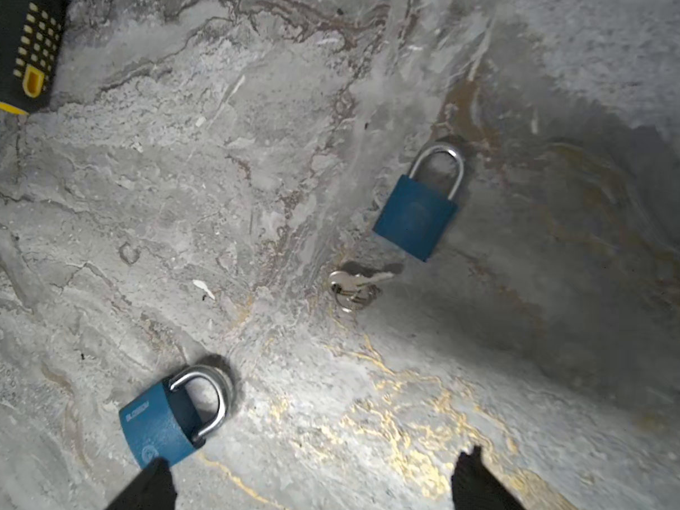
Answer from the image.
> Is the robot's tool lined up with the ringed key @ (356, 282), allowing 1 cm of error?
nope
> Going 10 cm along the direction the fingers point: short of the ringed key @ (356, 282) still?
nope
